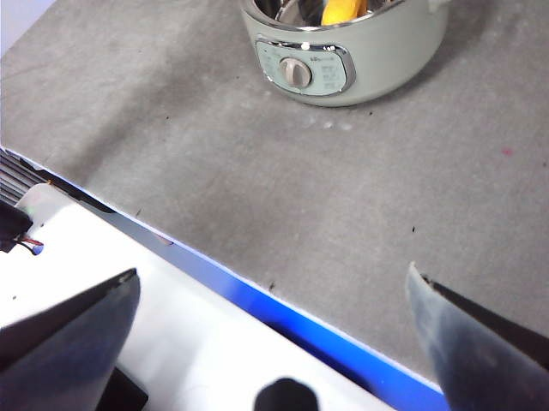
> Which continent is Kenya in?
Kenya is in Africa.
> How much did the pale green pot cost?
I can't tell the price of the pot from the photo.
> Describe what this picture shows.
A pale green electric pot with a control knob and something yellow inside sits on a grey surface with a blue edge, with gripper fingers visible in the foreground.
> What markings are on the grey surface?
Small dark specks and a reddish spot
> what's the side-to-side gap from the fingers to the pot @ x=342, y=50
Reply in plain English.
Relative to the jaws, the side-to-side position of the pot @ x=342, y=50 is 2.5 inches to the right.
> Looking through the wrist camera, do I go up or down to face the pot @ x=342, y=50 head-on? Reply in plain English.
In the camera picture, the vertical way to aim at the pot @ x=342, y=50 is up.
